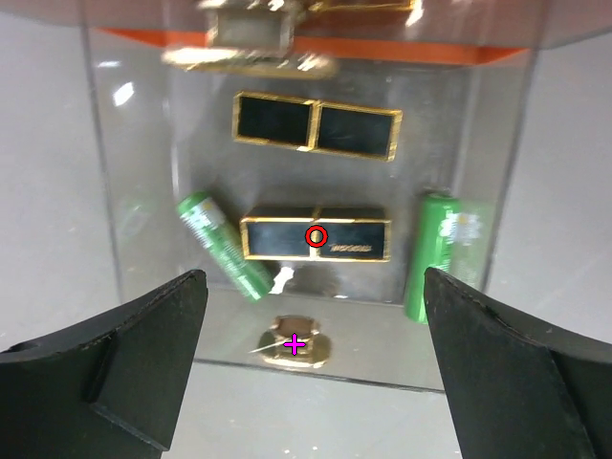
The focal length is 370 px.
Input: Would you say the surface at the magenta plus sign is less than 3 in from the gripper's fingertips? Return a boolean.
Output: true
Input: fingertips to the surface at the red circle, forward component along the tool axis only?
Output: 1.4 in
